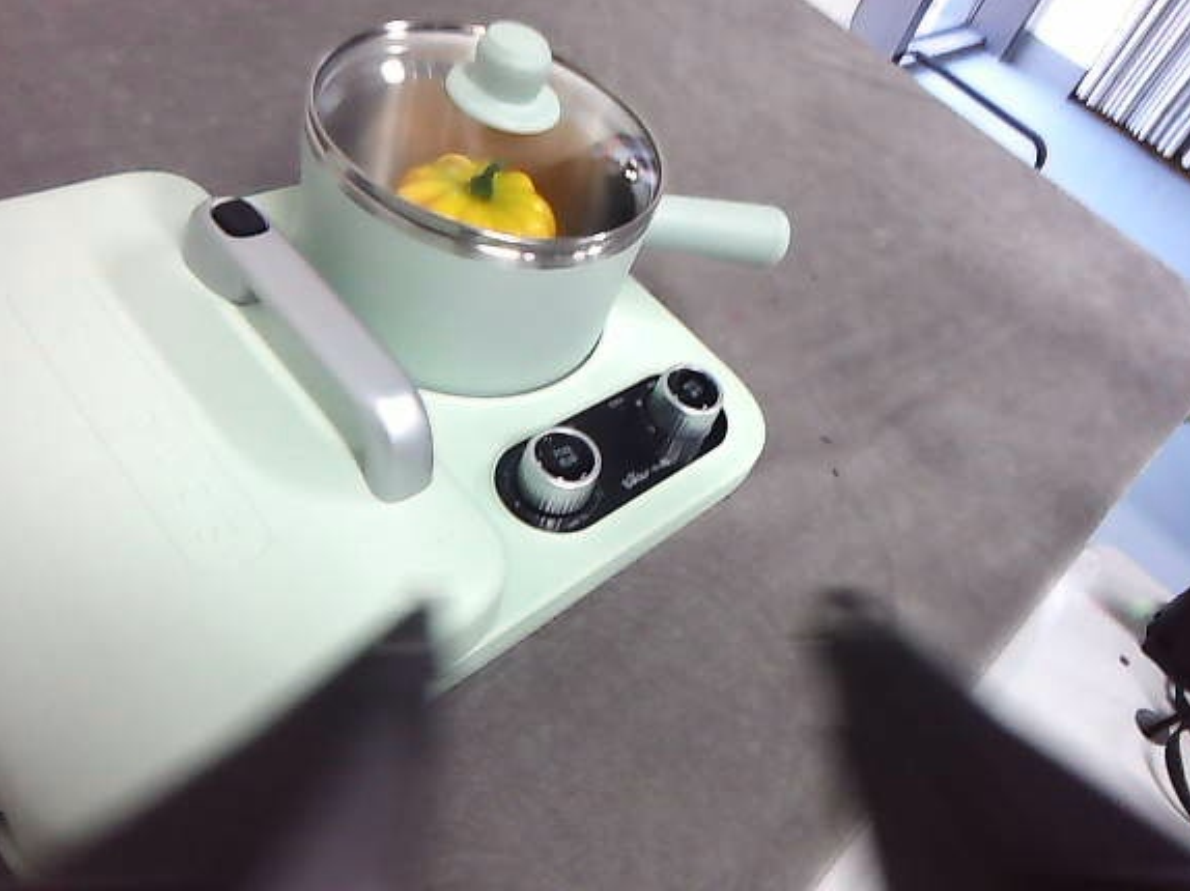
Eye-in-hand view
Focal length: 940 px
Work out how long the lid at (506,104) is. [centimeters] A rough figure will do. around 15 centimeters
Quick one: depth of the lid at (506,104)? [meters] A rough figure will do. around 0.39 meters
